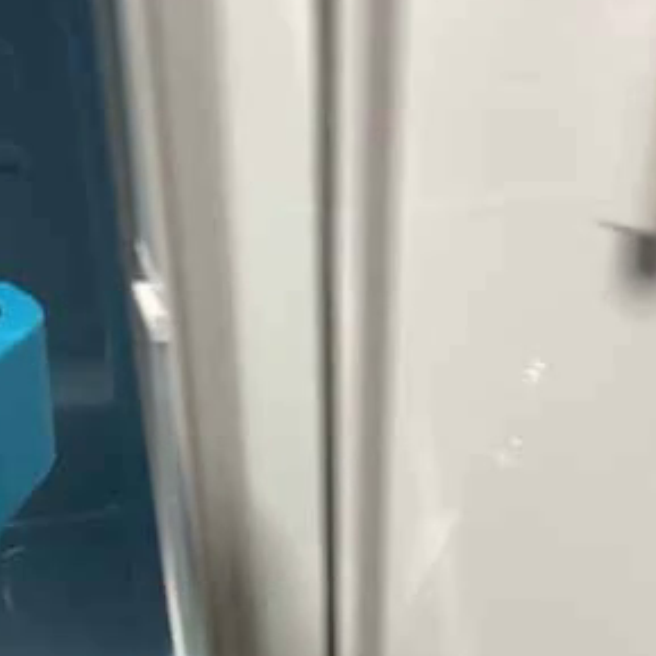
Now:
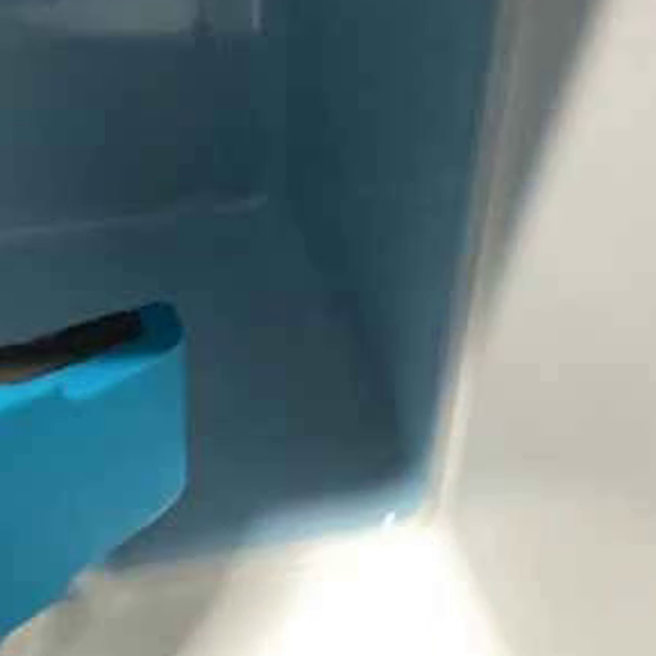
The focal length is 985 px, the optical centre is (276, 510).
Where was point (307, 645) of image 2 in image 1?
out of view
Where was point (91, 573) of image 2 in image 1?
out of view
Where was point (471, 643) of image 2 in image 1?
out of view
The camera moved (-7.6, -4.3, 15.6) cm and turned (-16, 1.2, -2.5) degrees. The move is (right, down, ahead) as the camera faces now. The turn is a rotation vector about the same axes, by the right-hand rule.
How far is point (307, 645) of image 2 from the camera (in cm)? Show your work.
Match in image 1: out of view, so can't triangulate
Depth ≈ 18.2 cm
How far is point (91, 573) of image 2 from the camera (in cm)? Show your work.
Match in image 1: out of view, so can't triangulate
Depth ≈ 19.2 cm
